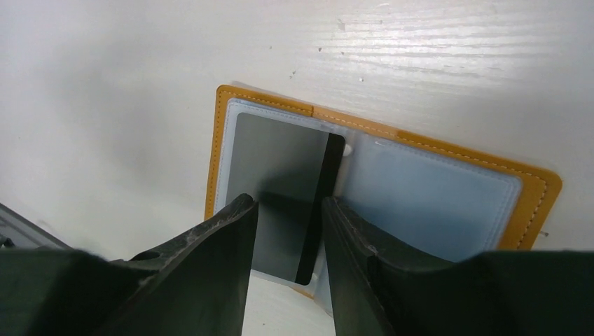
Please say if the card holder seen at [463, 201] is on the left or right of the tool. Right.
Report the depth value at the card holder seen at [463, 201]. Around 0.119 m.
